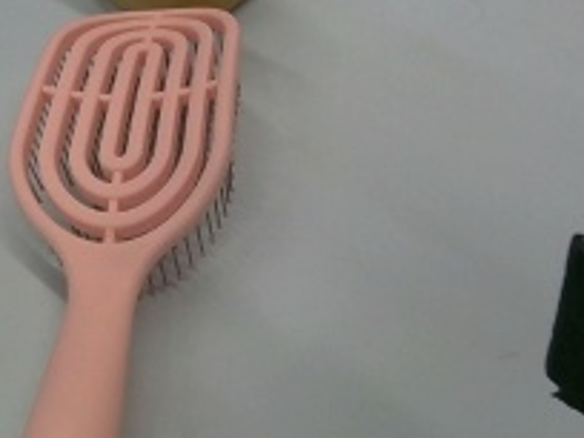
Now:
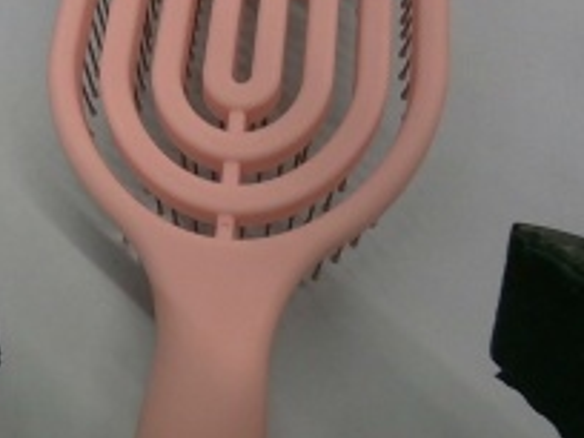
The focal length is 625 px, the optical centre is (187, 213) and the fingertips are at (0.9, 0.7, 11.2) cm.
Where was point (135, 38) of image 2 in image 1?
[60, 138]
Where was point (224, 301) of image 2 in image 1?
[105, 277]
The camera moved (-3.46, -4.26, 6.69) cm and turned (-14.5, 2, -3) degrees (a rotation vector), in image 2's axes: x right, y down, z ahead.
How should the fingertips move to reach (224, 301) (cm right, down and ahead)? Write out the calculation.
In image 1: (105, 277)
Lens distortion: small
Corrected for the turn = (105, 277) rotated by (14.5, -2, 3) degrees = (83, 113)
Parallax in y = 113 - 301 = -188 px
Pixels from centre = 113 - 213 = -100 px
Depth = (focal length × move down - pixels from centre × move ahead) / parallax = (625 × (-4.26) - (-100) × 6.69) / (-188) = (-2662.5 - (-669)) / (-188) = -1993.5 / (-188) = 10.6 cm
Right of the camera = (x - centre x) × depth / focal length = (224 - 187) × 10.6 / 625 = 0.6 cm
Down from the camera = (y - centre y) × depth / focal length = (301 - 213) × 10.6 / 625 = 1.5 cm
From the fingertips = (right, down, depth) - fingertips = (0.6, 1.5, 10.6) - (0.9, 0.7, 11.2) = (-0.3, 0.8, -0.6) cm
Between the fingers? yes
